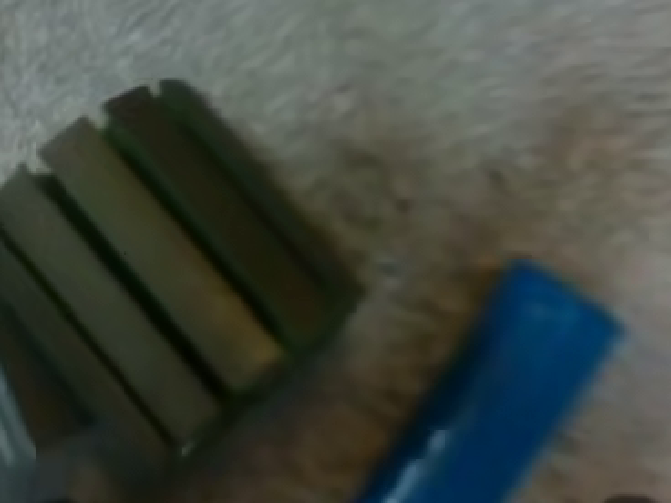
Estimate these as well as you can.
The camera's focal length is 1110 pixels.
In camera coordinates, the blue cylinder at (454,465) has a depth of 6.1 in.
From the viewpoint of this photo, the ribbed block at (174,270) is 5.5 in away.
In this image, the depth of pixel (225,0) is roughly 6.9 in.
The photo places pixel (431,148) at a depth of 6.6 in.
Pixel (82,82) appears at a camera distance of 7.1 in.
The z-distance from the camera to pixel (37,465) is 7.0 in.
The range from the camera to pixel (668,305) is 6.3 in.
